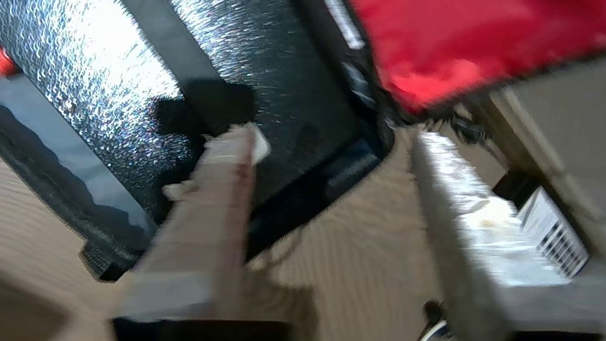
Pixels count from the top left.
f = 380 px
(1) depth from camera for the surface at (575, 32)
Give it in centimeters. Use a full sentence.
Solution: Along the camera's viewing axis, the surface at (575, 32) is 22.6 centimeters out.
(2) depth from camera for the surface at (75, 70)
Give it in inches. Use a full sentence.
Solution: The depth of the surface at (75, 70) is 9.2 inches.
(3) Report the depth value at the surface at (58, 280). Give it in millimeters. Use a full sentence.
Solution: The camera sees the surface at (58, 280) at a depth of 396 millimeters.
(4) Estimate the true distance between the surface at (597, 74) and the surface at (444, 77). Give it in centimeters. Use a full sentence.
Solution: The Euclidean distance from the surface at (597, 74) to the surface at (444, 77) measures 15.4 centimeters.
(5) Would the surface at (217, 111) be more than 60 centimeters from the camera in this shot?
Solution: no
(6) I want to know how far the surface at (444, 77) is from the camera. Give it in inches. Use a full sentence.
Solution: Relative to the camera, the surface at (444, 77) sits at a depth of 10.8 inches.
